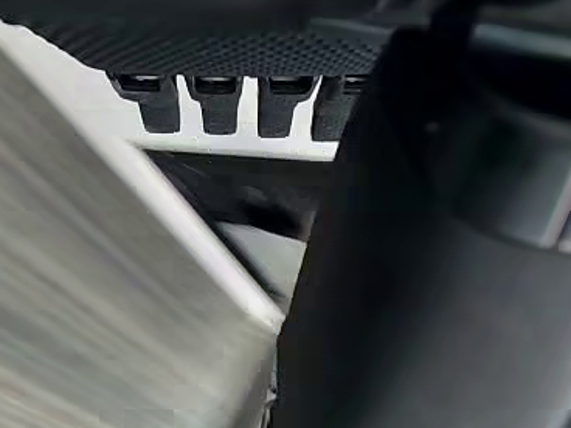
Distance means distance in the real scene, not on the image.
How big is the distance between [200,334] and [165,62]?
96.5 cm

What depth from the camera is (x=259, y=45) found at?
74 mm

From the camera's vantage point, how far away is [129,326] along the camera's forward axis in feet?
2.751

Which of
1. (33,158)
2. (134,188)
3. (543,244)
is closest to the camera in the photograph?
(543,244)

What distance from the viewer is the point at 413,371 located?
1.95 inches

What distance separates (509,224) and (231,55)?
53mm

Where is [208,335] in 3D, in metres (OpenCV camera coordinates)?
(-0.168, 0.268, 1.009)

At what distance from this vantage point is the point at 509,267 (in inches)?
1.75

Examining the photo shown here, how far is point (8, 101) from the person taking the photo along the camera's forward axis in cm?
60.6

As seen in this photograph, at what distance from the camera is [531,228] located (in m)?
0.043

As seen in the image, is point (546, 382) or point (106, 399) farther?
point (106, 399)

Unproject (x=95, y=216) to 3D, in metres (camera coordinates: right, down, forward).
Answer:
(-0.315, 0.004, 0.746)

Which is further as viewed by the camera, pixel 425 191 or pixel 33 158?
pixel 33 158

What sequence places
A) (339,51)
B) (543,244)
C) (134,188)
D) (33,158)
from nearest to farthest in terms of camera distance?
1. (543,244)
2. (339,51)
3. (33,158)
4. (134,188)

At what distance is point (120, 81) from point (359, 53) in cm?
7.2

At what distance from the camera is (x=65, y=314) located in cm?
73.6

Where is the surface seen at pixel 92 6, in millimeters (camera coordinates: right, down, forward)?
(-23, -24, 53)

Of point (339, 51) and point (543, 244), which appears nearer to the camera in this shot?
point (543, 244)

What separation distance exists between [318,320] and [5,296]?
0.732m

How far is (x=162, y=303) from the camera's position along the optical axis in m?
0.893

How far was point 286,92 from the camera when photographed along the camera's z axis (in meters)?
0.113

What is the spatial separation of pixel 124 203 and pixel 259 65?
75.8cm
